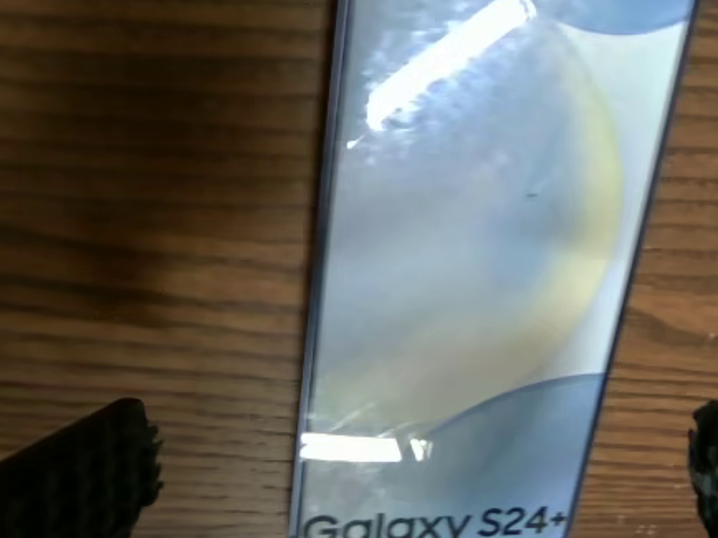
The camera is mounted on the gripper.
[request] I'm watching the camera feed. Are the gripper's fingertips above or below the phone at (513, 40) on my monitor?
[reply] below
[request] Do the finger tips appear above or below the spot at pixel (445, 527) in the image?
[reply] above
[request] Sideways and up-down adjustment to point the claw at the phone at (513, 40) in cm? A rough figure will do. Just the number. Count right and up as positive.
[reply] (2, 6)
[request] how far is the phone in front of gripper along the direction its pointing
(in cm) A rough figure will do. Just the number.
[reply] 4
